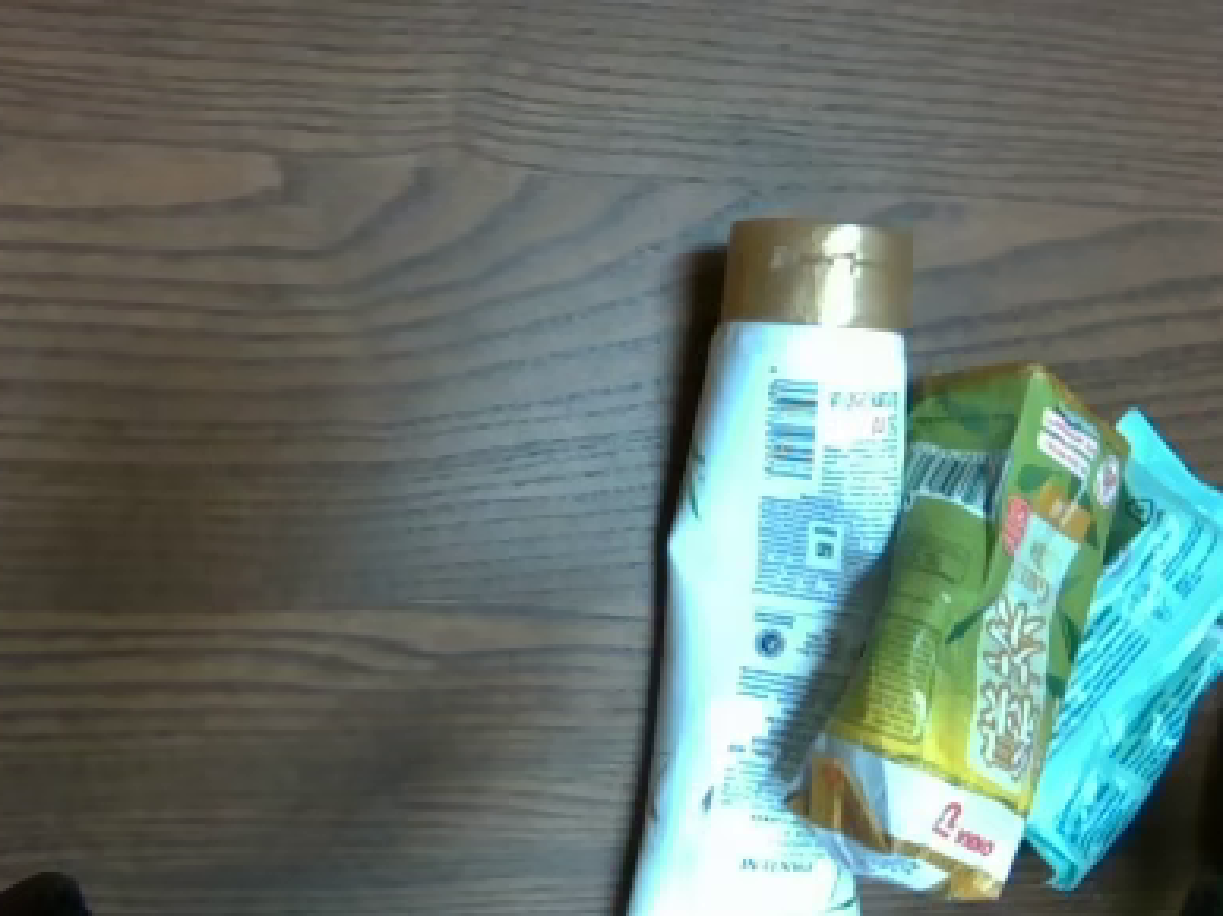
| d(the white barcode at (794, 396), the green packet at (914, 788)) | 10 cm |
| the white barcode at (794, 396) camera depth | 26 cm |
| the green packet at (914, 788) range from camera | 24 cm |
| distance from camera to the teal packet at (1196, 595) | 29 cm |
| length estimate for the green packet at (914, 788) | 13 cm |
